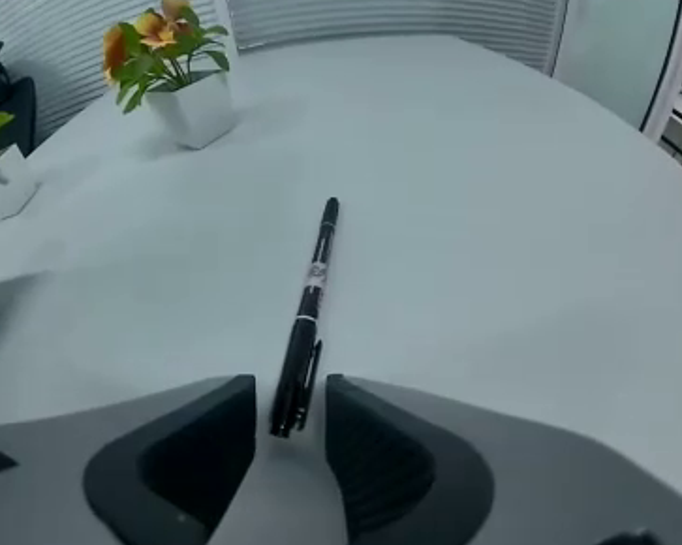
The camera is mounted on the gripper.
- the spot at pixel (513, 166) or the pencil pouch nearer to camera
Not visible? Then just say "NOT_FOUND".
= NOT_FOUND
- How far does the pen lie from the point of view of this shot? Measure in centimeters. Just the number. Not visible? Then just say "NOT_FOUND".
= 13.1
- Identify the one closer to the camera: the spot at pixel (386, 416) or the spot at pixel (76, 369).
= spot at pixel (386, 416)
